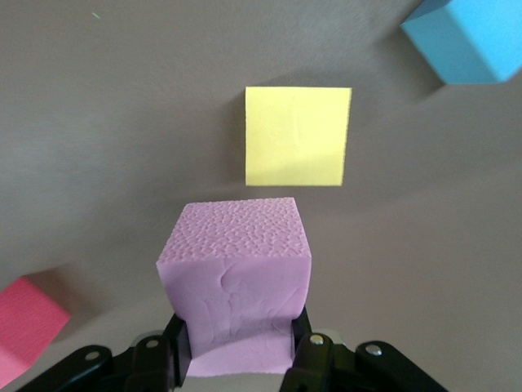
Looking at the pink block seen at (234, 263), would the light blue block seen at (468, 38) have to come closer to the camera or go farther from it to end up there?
Closer
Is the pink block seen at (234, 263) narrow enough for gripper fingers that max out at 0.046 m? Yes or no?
No
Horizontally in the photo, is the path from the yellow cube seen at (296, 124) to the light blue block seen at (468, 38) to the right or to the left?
Right
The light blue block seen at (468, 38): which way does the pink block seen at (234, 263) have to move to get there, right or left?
Right
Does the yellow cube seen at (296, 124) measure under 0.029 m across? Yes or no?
No
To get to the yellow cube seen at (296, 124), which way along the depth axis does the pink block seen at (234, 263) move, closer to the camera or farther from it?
Farther
